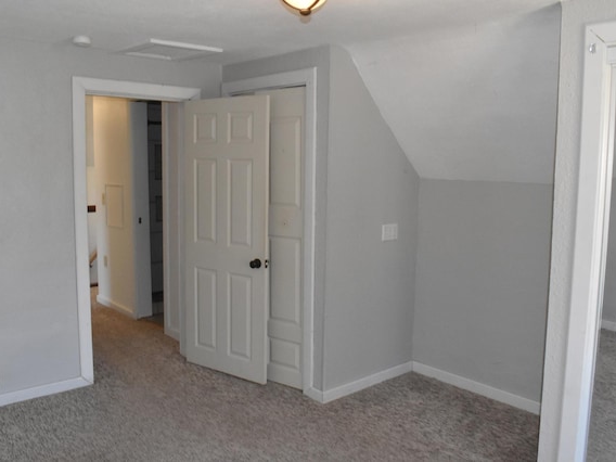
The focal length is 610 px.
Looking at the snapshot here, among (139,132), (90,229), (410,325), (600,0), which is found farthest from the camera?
(90,229)

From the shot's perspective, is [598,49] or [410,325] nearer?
[598,49]

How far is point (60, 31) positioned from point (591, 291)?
2991 mm

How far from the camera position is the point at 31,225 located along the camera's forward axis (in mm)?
3746

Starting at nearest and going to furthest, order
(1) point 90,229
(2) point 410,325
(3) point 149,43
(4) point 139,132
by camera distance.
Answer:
(3) point 149,43, (2) point 410,325, (4) point 139,132, (1) point 90,229

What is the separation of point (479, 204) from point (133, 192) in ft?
10.2

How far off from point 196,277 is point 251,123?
3.98 ft

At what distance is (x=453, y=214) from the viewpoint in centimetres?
409

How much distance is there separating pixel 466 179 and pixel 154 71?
2230mm

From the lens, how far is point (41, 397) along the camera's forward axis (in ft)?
12.6

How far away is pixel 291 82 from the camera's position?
3.85 meters

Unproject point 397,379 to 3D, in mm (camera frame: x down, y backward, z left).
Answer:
(1031, -4253, -623)

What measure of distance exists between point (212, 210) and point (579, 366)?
8.33 feet

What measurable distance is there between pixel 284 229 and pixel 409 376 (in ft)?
4.56

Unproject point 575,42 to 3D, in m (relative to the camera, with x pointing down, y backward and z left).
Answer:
(-0.77, -2.50, -1.09)

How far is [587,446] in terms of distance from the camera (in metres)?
2.67

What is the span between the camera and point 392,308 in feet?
13.8

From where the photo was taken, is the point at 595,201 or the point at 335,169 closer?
the point at 595,201

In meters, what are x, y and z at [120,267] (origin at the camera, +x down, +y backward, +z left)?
(0.34, -5.74, 1.77)

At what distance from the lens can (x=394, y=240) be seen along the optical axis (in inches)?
163

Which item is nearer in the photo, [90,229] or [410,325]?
[410,325]

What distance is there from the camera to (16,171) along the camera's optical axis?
3663 mm

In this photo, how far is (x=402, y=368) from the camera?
435 cm
